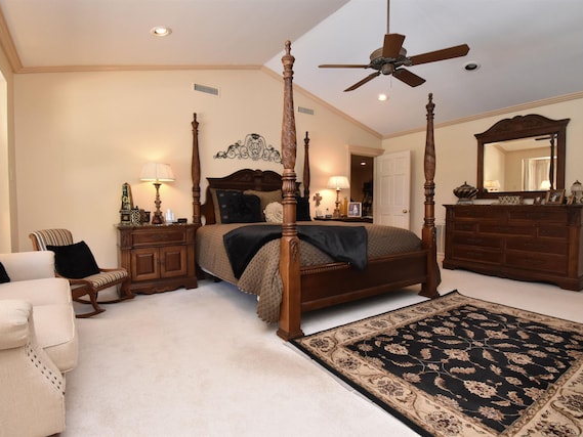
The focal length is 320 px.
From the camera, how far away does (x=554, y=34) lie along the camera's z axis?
11.4ft

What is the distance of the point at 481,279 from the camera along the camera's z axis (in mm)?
4578

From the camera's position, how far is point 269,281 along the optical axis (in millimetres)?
2546

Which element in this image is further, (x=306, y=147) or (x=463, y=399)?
(x=306, y=147)

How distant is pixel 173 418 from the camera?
1.59 meters

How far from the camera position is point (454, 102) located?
505 centimetres

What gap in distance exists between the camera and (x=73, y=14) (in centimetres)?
276

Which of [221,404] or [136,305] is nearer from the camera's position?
[221,404]

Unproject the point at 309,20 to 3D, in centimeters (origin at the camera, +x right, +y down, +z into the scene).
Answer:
(21, -224, 363)

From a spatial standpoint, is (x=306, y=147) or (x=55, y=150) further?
(x=306, y=147)

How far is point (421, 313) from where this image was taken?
311 cm

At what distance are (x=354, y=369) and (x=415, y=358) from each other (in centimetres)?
48

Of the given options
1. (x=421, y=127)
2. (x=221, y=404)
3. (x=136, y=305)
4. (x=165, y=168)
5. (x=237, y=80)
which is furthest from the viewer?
(x=421, y=127)

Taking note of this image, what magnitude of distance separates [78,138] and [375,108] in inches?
181

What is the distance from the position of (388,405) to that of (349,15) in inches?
149

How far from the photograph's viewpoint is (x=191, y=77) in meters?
4.45

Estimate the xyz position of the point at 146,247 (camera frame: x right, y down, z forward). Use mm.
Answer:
(-1711, 337, 3675)

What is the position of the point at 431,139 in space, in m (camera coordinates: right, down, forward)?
(1.54, -0.87, 3.58)

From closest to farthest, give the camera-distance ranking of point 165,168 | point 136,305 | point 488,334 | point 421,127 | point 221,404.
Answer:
1. point 221,404
2. point 488,334
3. point 136,305
4. point 165,168
5. point 421,127

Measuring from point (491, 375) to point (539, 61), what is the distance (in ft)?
12.6

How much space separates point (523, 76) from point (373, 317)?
12.3ft

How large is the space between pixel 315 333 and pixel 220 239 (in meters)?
1.49

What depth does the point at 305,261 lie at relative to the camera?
8.89 feet
